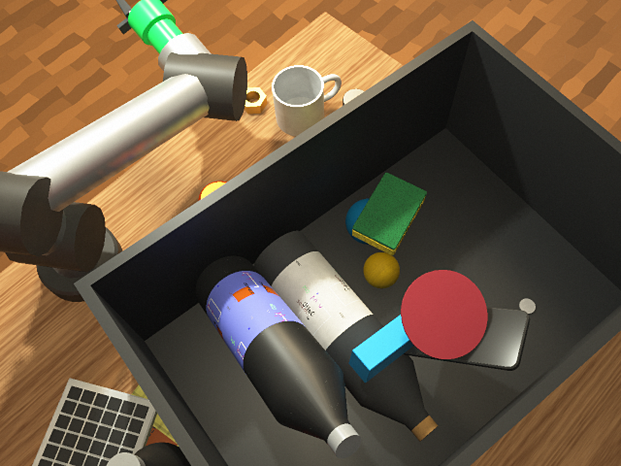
Question: Is the ball seen at x=381, y=270 nearer to the camera than the nut seen at x=256, y=105, or the other way round?
Answer: The ball

Question: what depth is the block seen at x=379, y=349 at
Answer: 0.720 m

Question: Please tell me the depth of the bottle seen at x=277, y=353 as seen from the camera.
Answer: 0.671 m

Question: What is the distance between the camera and the point at x=434, y=257?
Answer: 0.916 m

Question: Checking: how far is the point at x=176, y=41 from my camera right now?
Answer: 0.871 m

Question: Q: distance between the nut seen at x=256, y=105 and the bottle seen at x=277, y=353?
Answer: 0.494 m

Question: Has the point at x=68, y=465 got more than 1 m of space between it and the camera?
Answer: No

